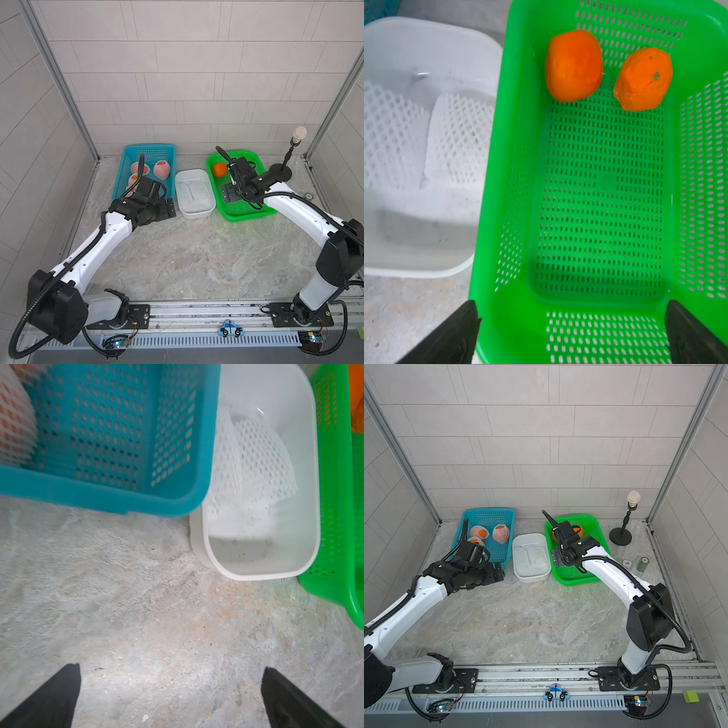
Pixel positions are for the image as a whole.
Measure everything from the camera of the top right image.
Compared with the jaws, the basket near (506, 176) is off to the left.
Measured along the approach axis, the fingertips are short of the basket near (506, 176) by 10.7 cm.
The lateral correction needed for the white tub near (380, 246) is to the left.
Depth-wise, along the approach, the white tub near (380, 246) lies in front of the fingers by 12.1 cm.
